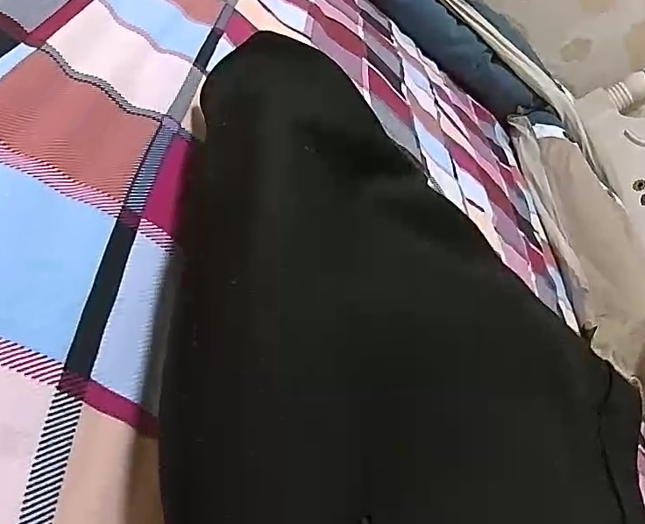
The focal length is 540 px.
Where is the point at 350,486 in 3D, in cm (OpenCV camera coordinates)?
(0.7, 4.8, 10.9)

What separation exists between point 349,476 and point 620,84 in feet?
5.392

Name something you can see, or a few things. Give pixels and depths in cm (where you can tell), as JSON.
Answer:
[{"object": "black pants", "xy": [366, 337]}, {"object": "beige pillow", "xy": [639, 357], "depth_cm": 61.1}]

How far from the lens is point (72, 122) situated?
16.7cm

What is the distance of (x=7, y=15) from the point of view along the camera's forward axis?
6.73 inches

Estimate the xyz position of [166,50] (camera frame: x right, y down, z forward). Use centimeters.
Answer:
(-7.2, -10.7, 24.1)

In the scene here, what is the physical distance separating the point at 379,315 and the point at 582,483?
0.469 feet

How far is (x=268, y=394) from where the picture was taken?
0.356ft

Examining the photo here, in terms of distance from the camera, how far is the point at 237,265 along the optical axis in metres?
0.130

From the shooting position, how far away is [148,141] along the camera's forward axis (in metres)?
0.192

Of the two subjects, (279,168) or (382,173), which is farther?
(382,173)

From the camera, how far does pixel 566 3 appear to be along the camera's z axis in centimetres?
142.1

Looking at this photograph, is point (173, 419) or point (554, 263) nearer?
point (173, 419)

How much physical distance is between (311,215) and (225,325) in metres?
0.051

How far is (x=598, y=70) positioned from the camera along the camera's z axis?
142.1 cm

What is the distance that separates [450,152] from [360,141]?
15.35 inches

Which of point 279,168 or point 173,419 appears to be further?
point 279,168

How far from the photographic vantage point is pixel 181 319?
4.99 inches
